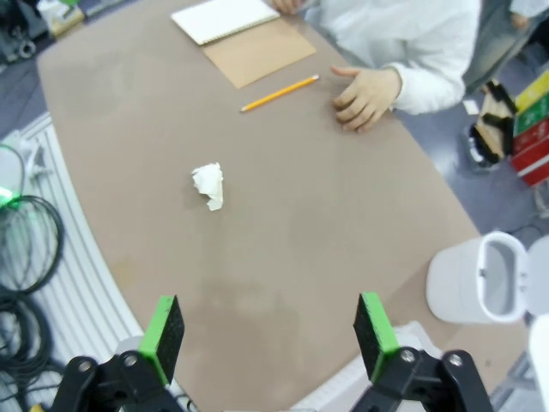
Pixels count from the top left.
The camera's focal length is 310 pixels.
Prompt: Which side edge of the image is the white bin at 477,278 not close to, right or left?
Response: left

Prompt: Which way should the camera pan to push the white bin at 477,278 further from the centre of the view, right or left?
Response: left

